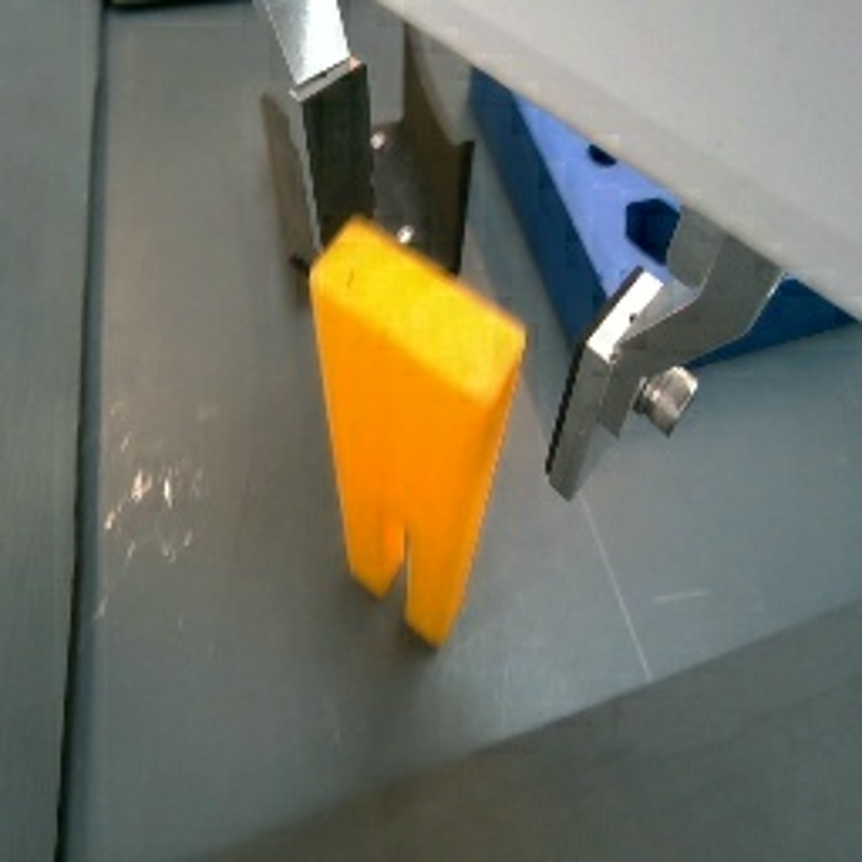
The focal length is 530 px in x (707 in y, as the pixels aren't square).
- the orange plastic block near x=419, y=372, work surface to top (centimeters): 15.0
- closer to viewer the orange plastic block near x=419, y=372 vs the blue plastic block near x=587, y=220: orange plastic block
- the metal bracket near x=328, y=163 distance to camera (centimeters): 13.9
